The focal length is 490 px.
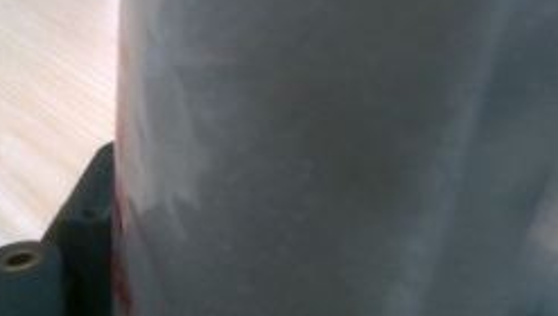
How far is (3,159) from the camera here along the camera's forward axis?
0.882 feet

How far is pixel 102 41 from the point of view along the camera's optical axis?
1.459 feet

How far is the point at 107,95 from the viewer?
368 mm

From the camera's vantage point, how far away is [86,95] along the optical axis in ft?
1.17

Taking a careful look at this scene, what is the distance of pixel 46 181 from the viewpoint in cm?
26.8

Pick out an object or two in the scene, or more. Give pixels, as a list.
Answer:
- bottle (364, 147)

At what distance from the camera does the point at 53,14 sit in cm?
45.4

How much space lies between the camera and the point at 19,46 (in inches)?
15.05

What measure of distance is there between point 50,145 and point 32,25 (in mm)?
186

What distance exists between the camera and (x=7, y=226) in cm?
23.2

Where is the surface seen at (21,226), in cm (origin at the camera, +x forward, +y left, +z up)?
(23.5, 13.0, -3.5)

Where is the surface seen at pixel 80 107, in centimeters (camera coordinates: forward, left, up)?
(34.2, 14.5, 3.7)
